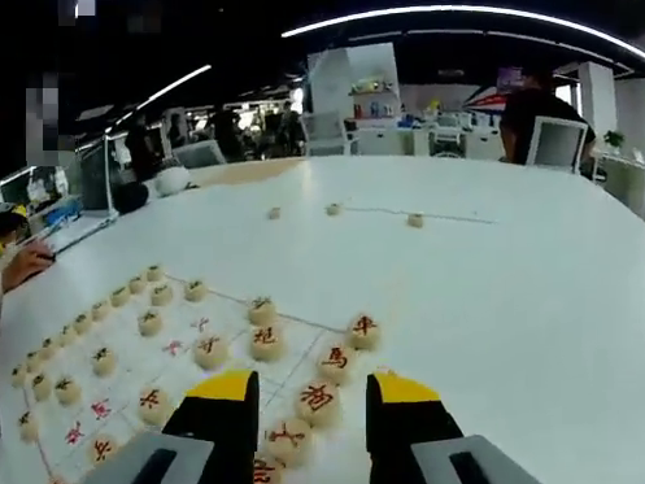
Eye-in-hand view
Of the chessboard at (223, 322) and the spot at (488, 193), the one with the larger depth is the spot at (488, 193).
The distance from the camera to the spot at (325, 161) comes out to 0.97 meters.
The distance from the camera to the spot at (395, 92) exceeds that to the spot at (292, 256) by 3.07 meters.
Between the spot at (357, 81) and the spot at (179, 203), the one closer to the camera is the spot at (179, 203).
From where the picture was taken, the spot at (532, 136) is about 1.11 meters away.
